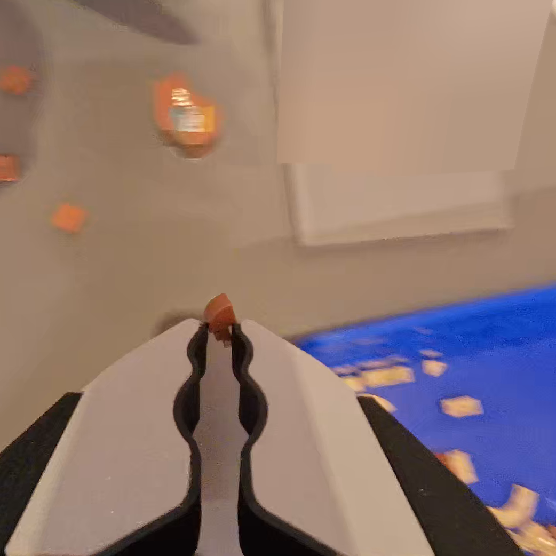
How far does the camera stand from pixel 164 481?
68mm

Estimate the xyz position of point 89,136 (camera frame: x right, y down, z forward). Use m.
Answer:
(-0.125, -0.087, 0.286)

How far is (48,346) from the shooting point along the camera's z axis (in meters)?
0.243

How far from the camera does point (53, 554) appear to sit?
2.08 inches

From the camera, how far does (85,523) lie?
0.058 meters

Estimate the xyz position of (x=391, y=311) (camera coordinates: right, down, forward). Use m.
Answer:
(0.065, 0.025, 0.270)

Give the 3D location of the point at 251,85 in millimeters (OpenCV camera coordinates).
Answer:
(-21, -118, 306)

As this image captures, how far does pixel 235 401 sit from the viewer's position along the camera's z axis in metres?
0.245

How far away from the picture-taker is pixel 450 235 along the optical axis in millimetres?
288

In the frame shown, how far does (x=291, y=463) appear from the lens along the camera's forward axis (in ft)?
0.245

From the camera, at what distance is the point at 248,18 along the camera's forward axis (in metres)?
0.320

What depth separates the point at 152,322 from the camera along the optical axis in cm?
25.4
